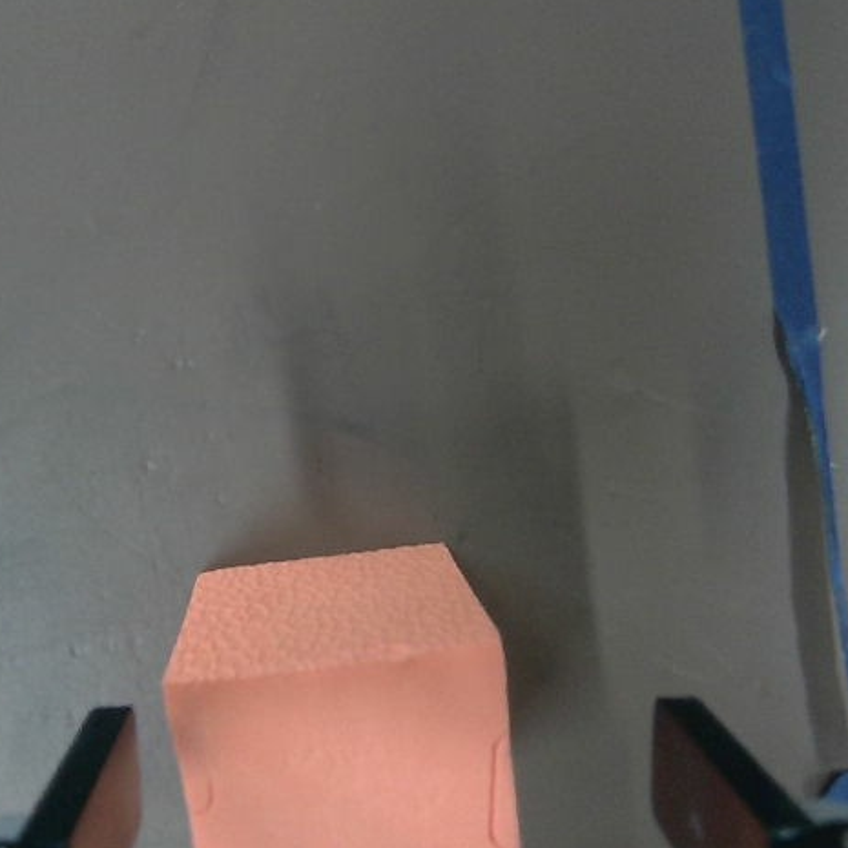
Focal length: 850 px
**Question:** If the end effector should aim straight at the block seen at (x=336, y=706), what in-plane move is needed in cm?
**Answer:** Lining the jaws up with the block seen at (x=336, y=706) requires a translation of 1.0cm left and 0.6cm up.

